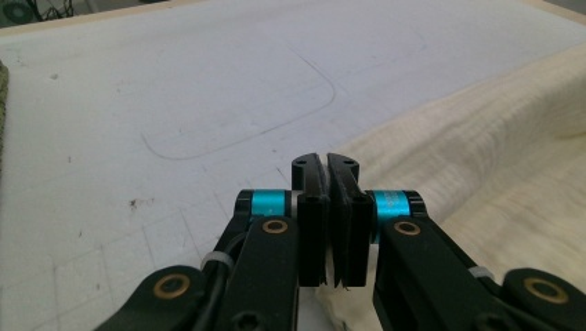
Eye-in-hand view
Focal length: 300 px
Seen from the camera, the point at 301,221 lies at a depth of 7.9 centimetres.
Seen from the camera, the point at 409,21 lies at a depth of 33.3 centimetres.
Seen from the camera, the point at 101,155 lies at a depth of 18.1 centimetres.
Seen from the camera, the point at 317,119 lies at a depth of 21.2 centimetres.
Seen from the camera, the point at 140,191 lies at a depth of 16.5 centimetres.
